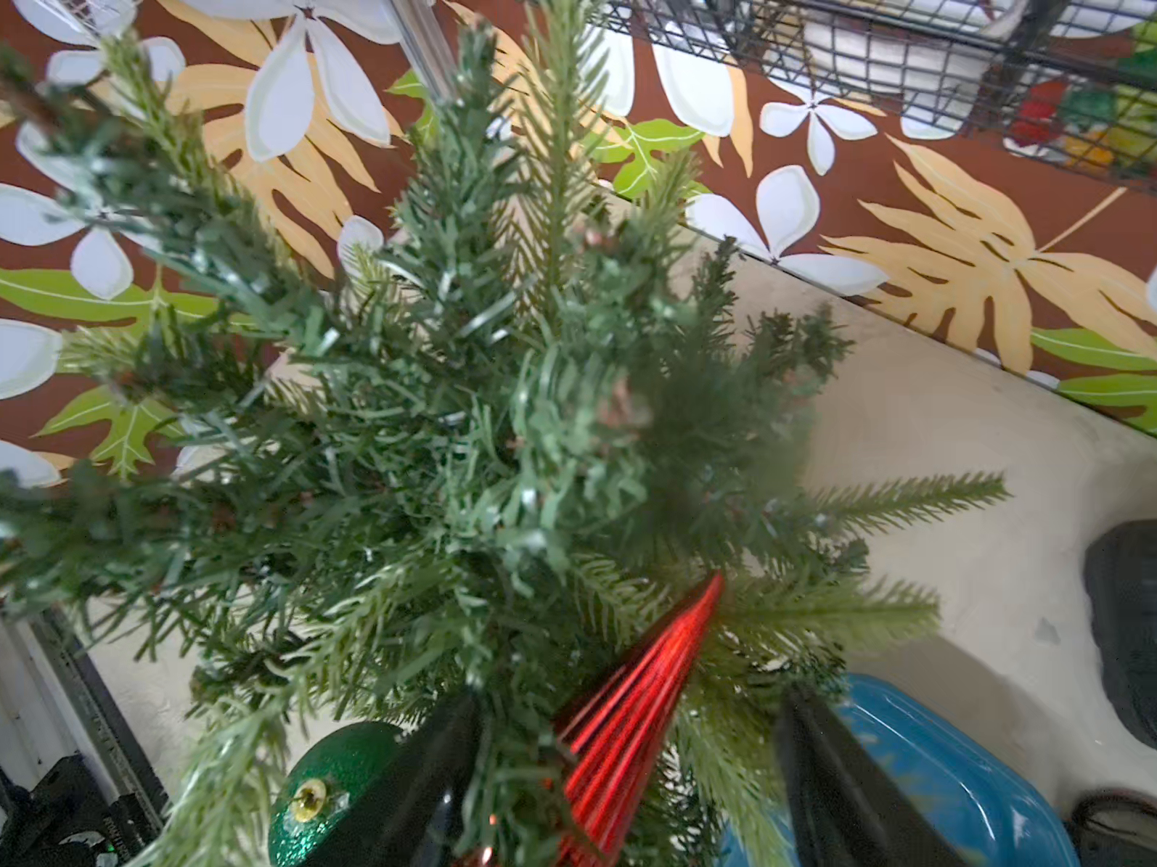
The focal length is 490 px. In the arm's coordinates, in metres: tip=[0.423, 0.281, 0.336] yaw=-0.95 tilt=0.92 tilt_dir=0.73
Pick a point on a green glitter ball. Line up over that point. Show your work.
Green glitter ball: at (342, 763)
Going straight down, the gripper lands at: (640, 710)
Error right in the picture ≈ -0.128 m
Error up in the picture ≈ -0.021 m
Picture right, in the arm's axes = (cos(yaw), sin(yaw)) = (cos(-0.95), sin(-0.95)) = (0.582, -0.813)
Picture up, in the arm's axes = (-sin(yaw), cos(yaw)) = (0.813, 0.582)
Move = error right × picture right + error up × picture up = -0.128 × (0.582, -0.813) + (-0.021) × (0.813, 0.582) = (-0.092, 0.092) m
Goal = tip + move = (0.423, 0.281) + (-0.092, 0.092) = (0.331, 0.373) m
Length of the move = √((-0.092)² + 0.092²) = 0.130 m
Already lined up (within 0.02 m)? 0.130 ≥ 0.02, so no
